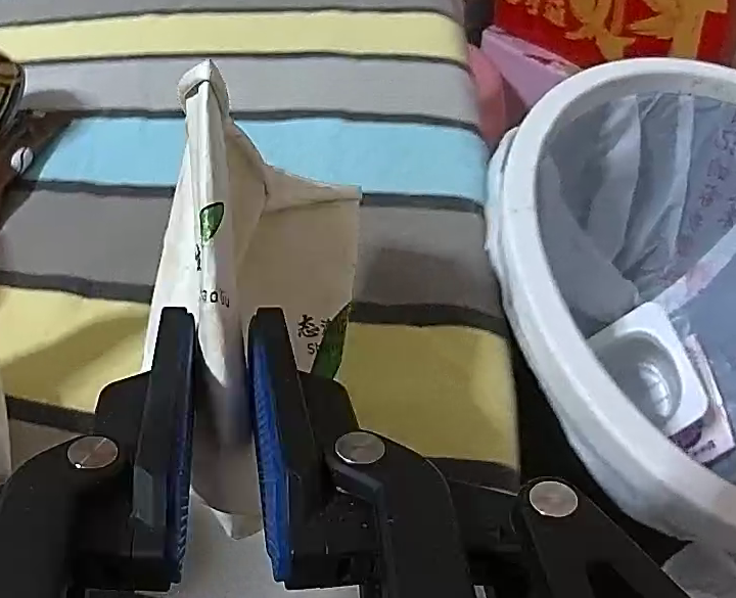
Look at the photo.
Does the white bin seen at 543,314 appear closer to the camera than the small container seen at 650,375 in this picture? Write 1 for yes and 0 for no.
1
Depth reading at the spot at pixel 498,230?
21.2 centimetres.
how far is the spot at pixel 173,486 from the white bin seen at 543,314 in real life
13.7 centimetres.
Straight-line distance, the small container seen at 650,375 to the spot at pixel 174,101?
25.5 centimetres.
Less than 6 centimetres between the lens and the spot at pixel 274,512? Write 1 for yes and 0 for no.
0
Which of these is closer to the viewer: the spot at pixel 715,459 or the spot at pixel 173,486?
The spot at pixel 173,486.
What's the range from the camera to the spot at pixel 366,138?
25.0 centimetres.
